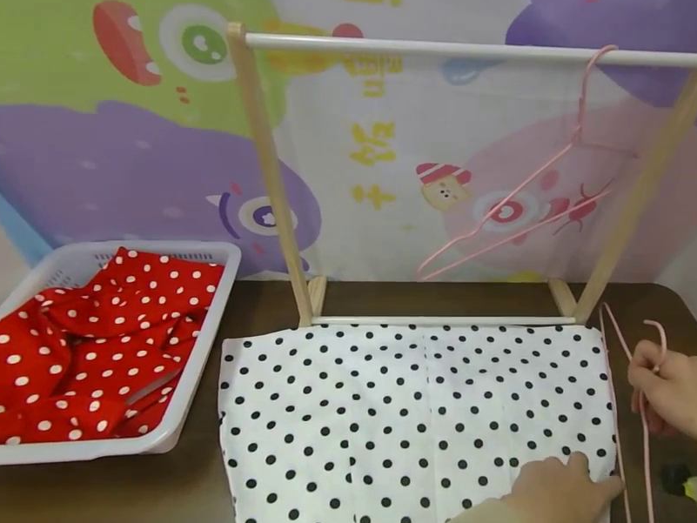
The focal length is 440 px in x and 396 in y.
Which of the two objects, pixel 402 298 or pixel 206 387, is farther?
pixel 402 298

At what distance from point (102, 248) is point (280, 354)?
12.61 inches

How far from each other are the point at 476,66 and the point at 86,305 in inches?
23.92

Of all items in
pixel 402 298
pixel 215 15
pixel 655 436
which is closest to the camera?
pixel 655 436

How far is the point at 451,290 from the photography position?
2.702ft

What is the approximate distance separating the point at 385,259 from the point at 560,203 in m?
0.29

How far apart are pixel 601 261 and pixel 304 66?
465 millimetres

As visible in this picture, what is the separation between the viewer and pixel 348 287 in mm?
784

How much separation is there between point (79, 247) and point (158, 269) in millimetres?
124

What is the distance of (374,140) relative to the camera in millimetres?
524

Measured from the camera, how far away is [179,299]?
0.69 metres

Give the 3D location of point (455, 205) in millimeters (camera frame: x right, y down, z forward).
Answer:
(149, -87, 596)

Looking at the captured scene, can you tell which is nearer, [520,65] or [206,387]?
[520,65]

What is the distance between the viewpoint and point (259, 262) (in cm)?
74.6

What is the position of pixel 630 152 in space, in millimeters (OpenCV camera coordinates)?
(351, -152, 496)

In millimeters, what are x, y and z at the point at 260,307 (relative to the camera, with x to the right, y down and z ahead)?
(-136, 81, 736)

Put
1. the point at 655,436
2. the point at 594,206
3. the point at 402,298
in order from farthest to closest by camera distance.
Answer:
the point at 402,298
the point at 594,206
the point at 655,436

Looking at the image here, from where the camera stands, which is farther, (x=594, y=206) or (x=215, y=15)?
(x=594, y=206)

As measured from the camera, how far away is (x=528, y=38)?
0.39 metres

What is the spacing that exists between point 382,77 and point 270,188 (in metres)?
0.18

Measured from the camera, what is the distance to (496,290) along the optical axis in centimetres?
85.8

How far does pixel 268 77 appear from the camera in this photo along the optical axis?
493mm

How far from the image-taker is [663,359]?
1.219ft
